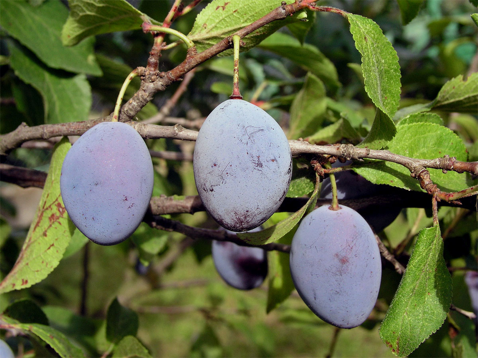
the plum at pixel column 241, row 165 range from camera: 17.8 centimeters.
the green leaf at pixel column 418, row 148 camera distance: 20.9 centimeters.
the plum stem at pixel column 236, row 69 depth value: 18.8 centimeters.
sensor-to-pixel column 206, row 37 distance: 21.2 centimeters.
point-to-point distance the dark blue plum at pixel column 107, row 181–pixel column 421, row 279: 10.9 centimeters.
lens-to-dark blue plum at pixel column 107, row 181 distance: 18.7 centimeters.
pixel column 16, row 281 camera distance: 23.5 centimeters.
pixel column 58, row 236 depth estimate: 22.0 centimeters.
